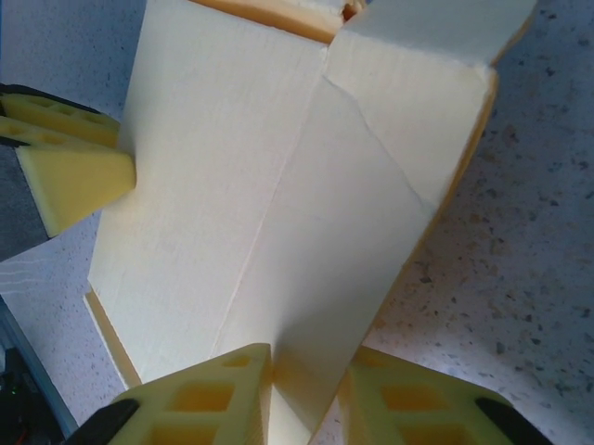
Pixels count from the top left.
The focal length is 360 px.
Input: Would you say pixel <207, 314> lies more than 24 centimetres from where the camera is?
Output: no
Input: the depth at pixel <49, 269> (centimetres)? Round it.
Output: about 37 centimetres
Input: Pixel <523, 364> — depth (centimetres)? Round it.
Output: about 9 centimetres
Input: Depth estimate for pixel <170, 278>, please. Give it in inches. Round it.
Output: about 5 inches
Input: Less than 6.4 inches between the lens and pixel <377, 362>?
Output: yes
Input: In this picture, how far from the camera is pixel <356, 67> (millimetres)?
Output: about 73 millimetres
